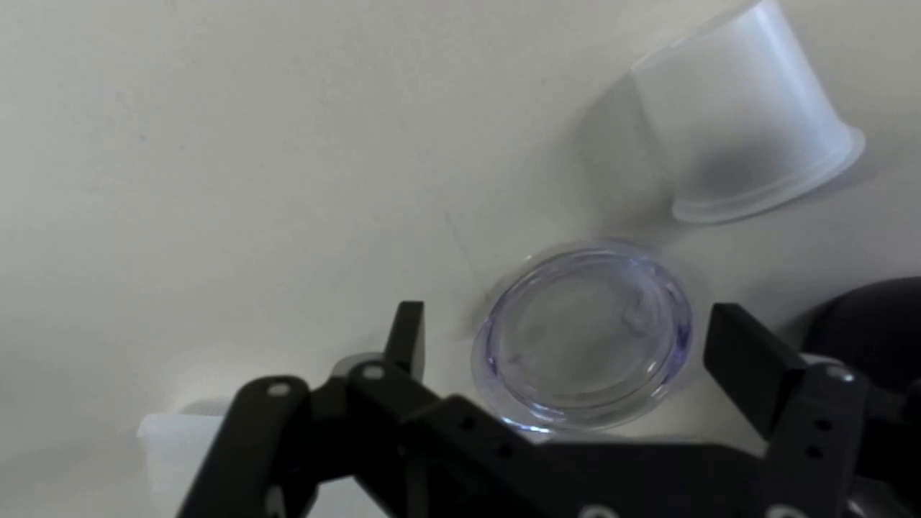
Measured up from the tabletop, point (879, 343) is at 2 centimeters.
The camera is 17 centimeters above the tabletop.
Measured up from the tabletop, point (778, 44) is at 4 centimeters.
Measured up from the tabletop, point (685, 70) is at 3 centimeters.
